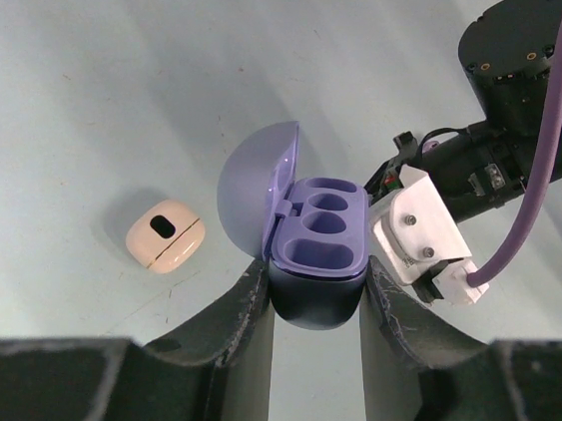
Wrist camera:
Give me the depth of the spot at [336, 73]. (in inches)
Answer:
17.9 inches
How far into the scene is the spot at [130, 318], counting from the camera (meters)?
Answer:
0.324 meters
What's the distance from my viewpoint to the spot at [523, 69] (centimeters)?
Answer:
19.1 centimeters
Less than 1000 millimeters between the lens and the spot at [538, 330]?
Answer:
yes
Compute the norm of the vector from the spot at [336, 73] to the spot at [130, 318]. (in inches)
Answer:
12.2 inches
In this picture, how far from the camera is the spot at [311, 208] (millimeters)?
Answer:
132 millimeters
